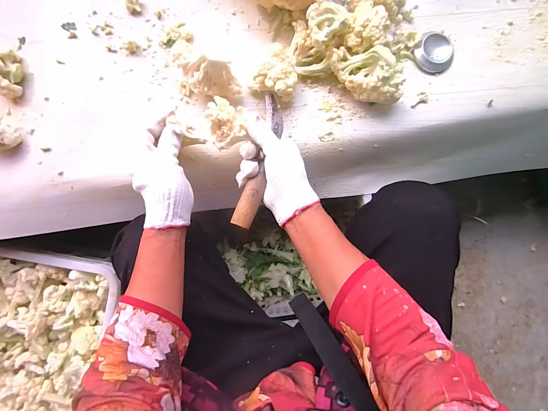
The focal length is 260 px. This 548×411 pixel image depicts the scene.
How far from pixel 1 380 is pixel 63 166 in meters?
0.44

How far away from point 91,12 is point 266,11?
0.866 ft

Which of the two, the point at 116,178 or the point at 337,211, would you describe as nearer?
the point at 116,178

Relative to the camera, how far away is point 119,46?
402 millimetres

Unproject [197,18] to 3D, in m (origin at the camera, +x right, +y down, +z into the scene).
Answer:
(-0.119, -0.290, 0.413)

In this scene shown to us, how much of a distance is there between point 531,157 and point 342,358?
1.686ft

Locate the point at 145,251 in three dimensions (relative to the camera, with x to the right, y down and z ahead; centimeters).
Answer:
(-15.2, 5.5, 30.5)

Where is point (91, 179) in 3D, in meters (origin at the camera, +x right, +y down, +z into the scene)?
(-0.285, -0.039, 0.402)

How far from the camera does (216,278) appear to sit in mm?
398

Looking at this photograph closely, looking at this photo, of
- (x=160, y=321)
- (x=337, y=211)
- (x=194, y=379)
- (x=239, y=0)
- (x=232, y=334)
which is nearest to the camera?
(x=160, y=321)

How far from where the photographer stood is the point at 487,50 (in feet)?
1.42

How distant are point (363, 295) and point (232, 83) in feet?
1.08

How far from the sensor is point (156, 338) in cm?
28.5

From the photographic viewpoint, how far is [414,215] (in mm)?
354

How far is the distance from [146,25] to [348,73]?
31.5cm

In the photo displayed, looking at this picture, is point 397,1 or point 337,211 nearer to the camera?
point 397,1

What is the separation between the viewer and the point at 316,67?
40.3 centimetres

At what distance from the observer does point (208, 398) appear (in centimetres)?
33.0

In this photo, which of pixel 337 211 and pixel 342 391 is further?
pixel 337 211

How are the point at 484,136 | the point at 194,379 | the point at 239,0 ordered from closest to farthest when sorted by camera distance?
1. the point at 194,379
2. the point at 239,0
3. the point at 484,136

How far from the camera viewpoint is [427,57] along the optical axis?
42.2 cm

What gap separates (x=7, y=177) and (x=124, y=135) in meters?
0.19

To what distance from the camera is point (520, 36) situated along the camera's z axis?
43.5 cm
